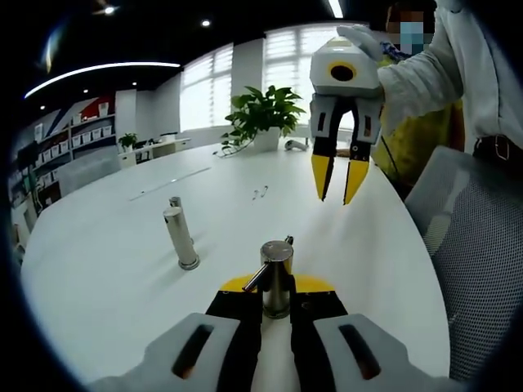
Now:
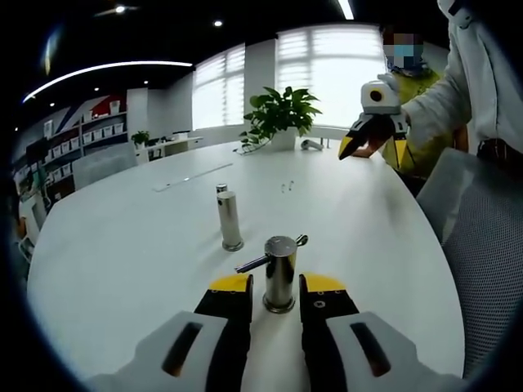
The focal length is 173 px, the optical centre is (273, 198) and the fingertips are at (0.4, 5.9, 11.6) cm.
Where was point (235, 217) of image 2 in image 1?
[186, 233]
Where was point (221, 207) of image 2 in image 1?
[169, 223]
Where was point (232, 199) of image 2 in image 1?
[180, 216]
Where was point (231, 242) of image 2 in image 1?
[185, 260]
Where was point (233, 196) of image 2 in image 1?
[179, 213]
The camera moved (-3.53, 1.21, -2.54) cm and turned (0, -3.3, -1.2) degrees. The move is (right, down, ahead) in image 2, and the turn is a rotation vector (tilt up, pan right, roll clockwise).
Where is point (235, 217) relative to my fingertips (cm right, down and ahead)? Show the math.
In image 1: (186, 233)
Lens distortion: too large to triangulate
Depth by eye ≈ 17.7 cm
Right of the camera = (x - centre x) × depth / focal length = (235 - 273) × 17.7 / 173 = -3.9 cm
Down from the camera = (y - centre y) × depth / focal length = (217 - 198) × 17.7 / 173 = 1.9 cm
From the fingertips = (right, down, depth) - fingertips = (-3.9, 1.9, 17.7) - (0.4, 5.9, 11.6) = (-4.3, -4.0, 6.1) cm
Is that point where the fingertips would close? no
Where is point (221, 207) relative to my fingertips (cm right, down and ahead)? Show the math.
In image 1: (169, 223)
Lens distortion: too large to triangulate
Depth by eye ≈ 16.7 cm
Right of the camera ≈ -5.2 cm
Down from the camera ≈ 0.9 cm
From the fingertips = (right, down, depth) - fingertips = (-5.2, 0.9, 16.7) - (0.4, 5.9, 11.6) = (-5.6, -5.0, 5.1) cm
Is that point where the fingertips would close? no
